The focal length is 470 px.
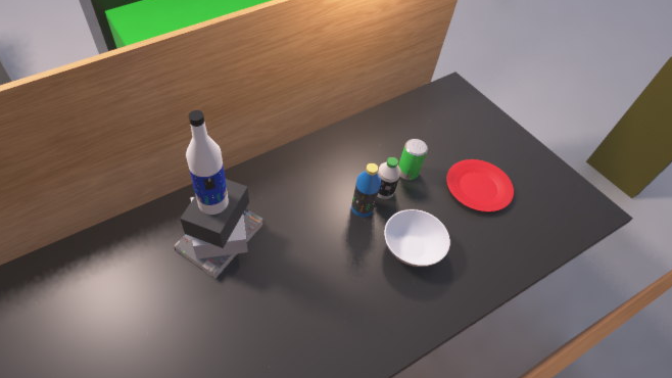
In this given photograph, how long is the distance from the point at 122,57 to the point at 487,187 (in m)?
1.10

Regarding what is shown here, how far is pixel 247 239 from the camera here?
128.4 centimetres

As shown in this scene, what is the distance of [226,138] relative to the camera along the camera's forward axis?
1.49m

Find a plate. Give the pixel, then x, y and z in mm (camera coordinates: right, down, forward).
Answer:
(480, 185), at (436, -11, 1488)

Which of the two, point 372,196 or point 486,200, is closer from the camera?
point 372,196

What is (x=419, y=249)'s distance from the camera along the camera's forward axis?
1.33 meters

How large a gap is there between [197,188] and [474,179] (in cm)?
86.5

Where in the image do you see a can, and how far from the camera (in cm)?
(413, 158), 139.6 cm

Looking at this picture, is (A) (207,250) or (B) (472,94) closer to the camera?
(A) (207,250)

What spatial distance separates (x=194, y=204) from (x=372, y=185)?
1.539 ft

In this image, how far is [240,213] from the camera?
1.21m

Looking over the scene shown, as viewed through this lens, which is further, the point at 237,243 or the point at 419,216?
the point at 419,216

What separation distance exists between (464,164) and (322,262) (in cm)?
56.9

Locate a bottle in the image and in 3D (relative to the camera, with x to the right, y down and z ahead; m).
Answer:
[206,168], at (-0.280, -0.045, 0.991)

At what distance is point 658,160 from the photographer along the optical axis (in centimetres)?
225.0

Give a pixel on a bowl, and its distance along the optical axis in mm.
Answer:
(417, 238), 1349 mm

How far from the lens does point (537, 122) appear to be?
2709 mm

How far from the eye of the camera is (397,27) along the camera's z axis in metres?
1.60

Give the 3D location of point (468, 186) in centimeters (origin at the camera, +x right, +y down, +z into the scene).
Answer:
(39.8, -0.7, 148.1)

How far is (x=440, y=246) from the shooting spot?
1.31 metres

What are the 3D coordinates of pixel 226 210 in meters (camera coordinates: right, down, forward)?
(-0.273, 0.055, 1.142)
